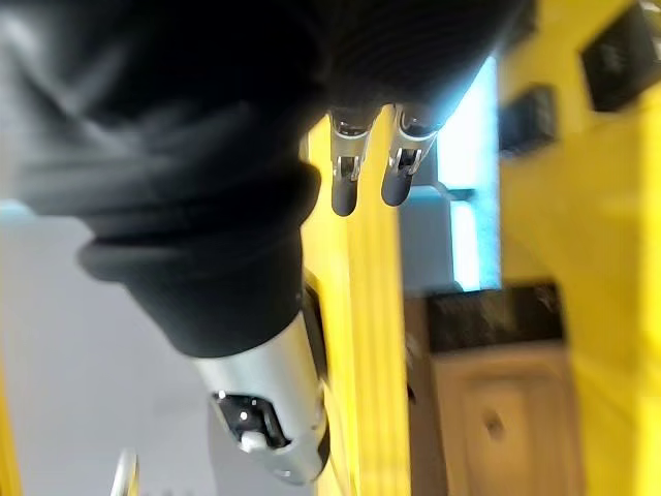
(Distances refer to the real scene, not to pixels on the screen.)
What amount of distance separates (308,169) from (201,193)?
24 millimetres

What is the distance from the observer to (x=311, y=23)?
49 millimetres

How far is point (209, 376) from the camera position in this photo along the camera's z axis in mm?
93

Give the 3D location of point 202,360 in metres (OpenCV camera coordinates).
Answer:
(-0.033, 0.028, 0.086)

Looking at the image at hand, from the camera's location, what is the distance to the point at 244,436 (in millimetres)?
117

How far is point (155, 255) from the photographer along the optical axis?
6.0 centimetres

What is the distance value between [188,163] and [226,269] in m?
0.024

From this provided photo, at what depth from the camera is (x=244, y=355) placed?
8.7cm

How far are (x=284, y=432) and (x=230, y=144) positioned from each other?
112 millimetres

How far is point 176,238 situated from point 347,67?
0.047m

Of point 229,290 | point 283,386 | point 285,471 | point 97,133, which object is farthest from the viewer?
point 285,471

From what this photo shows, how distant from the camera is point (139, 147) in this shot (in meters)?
0.052

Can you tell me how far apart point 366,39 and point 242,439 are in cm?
13.1

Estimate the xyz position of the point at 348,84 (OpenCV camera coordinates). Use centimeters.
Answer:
(0.6, -3.7, 6.6)

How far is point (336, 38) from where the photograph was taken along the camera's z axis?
0.053m

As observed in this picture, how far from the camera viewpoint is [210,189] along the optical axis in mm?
61

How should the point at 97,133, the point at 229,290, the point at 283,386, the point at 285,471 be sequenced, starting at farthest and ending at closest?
the point at 285,471 > the point at 283,386 > the point at 229,290 > the point at 97,133

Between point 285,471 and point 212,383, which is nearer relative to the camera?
point 212,383

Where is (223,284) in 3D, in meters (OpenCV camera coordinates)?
(-0.023, 0.006, 0.072)

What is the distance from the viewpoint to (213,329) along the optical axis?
0.256ft

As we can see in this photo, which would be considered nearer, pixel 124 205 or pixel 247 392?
pixel 124 205

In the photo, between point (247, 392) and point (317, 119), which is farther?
point (247, 392)
